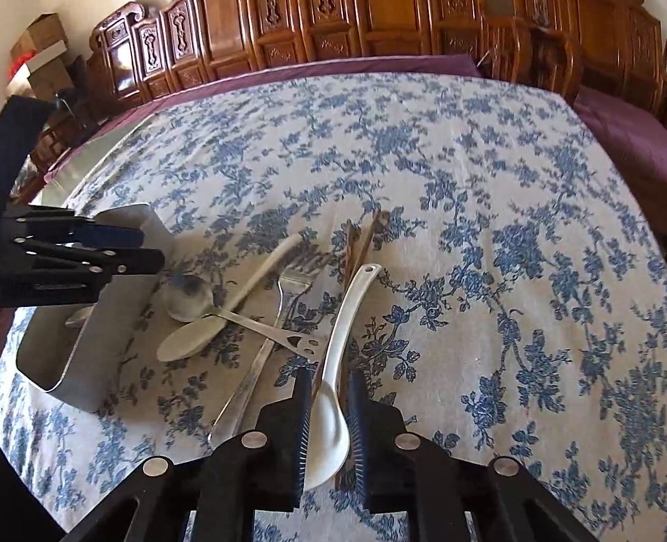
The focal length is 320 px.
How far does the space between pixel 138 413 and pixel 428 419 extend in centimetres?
21.7

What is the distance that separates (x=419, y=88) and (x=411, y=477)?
22.40 inches

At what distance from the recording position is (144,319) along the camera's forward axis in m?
0.26

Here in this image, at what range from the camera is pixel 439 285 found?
0.23 metres

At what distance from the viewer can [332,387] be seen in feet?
0.60

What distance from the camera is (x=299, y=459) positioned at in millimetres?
70

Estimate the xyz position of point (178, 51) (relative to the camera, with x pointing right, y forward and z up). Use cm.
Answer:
(-72.8, 114.8, 108.2)

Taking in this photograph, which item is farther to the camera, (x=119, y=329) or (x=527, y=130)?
(x=527, y=130)

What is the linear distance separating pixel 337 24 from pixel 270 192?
1.07m

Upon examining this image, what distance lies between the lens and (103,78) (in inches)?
50.57

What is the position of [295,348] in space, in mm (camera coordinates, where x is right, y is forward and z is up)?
(-26, 217, -54)

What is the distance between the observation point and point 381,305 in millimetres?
231

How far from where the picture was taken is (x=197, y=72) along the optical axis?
3.966 ft

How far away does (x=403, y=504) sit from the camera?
0.06m

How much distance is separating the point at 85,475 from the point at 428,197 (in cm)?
40.7

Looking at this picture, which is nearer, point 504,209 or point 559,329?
point 559,329

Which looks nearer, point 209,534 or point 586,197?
point 209,534

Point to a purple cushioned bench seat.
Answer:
(645, 146)
